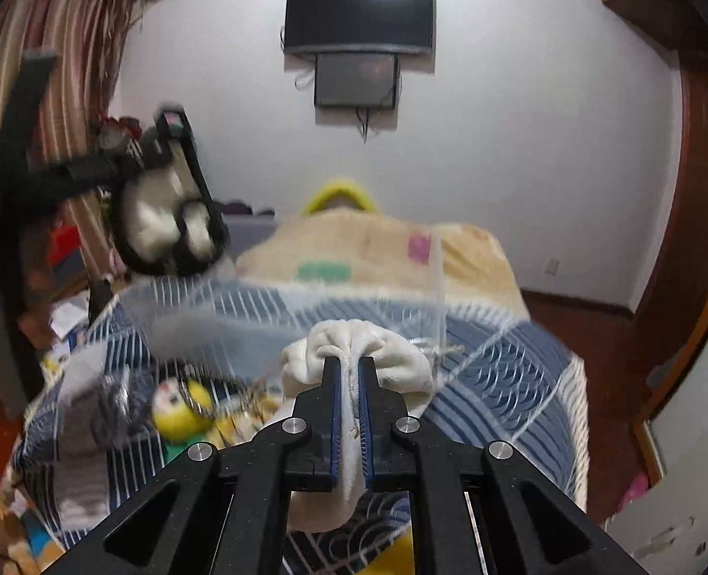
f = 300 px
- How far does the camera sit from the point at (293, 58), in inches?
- Approx. 47.3 inches.
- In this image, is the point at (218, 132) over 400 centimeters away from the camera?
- No.
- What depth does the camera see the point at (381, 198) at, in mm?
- Approx. 1532 millimeters.
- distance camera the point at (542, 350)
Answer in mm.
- Approx. 235 millimeters.
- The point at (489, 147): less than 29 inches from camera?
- No.
